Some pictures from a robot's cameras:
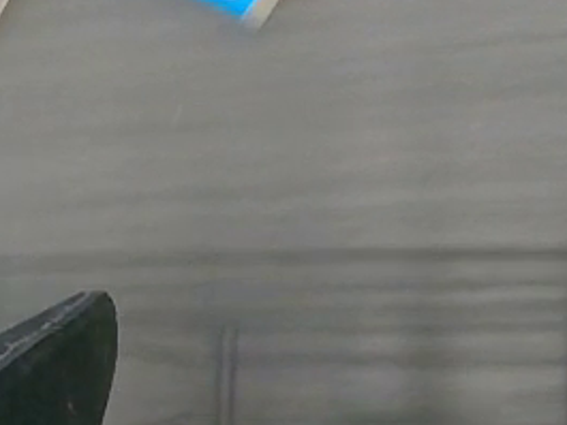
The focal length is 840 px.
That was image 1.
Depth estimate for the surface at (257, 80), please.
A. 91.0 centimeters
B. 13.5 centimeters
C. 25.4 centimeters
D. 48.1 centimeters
D
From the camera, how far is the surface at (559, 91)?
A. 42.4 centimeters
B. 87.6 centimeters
A
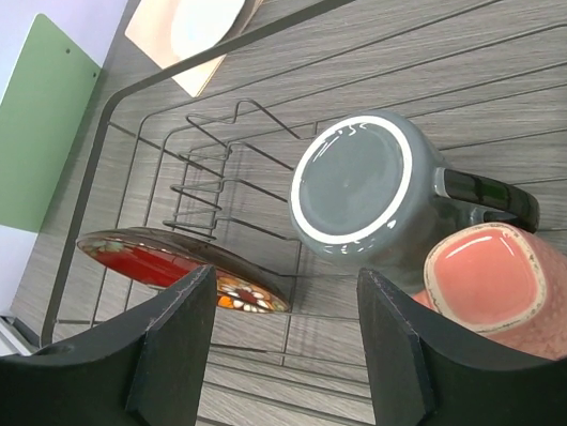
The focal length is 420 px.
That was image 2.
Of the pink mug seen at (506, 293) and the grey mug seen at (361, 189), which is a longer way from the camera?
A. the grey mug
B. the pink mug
A
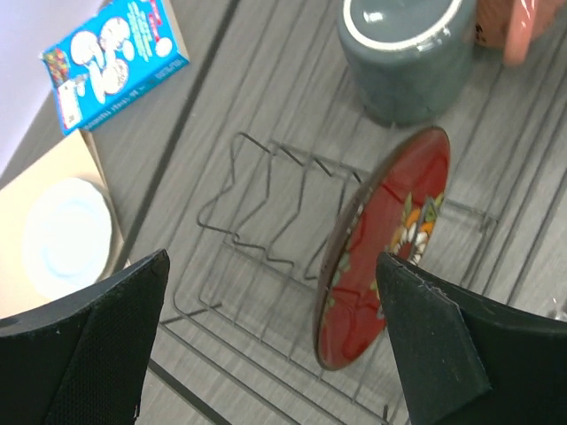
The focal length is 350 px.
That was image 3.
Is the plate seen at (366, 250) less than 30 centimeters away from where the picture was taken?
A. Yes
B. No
A
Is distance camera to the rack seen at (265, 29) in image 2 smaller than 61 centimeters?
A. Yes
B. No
A
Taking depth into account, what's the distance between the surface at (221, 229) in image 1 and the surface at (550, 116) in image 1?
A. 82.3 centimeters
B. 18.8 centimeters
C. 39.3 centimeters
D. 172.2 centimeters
B
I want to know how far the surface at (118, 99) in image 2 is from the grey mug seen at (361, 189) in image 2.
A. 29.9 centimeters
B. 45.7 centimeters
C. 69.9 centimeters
A
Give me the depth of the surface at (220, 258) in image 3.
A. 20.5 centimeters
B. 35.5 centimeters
B
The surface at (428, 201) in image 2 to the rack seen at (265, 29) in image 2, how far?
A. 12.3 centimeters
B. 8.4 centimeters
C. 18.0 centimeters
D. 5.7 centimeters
C
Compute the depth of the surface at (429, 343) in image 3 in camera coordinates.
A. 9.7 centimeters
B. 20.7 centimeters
A
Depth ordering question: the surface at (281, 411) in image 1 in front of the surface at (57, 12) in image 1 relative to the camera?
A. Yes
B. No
A
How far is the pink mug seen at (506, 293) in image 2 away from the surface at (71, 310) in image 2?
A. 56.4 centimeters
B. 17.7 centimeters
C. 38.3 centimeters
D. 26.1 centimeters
A
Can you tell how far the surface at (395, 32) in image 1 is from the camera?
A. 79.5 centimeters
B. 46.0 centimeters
B
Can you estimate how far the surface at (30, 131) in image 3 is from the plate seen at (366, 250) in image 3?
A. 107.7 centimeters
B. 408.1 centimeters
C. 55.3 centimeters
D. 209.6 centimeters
C
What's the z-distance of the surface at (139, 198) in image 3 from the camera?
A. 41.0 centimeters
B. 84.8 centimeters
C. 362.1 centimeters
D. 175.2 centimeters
A
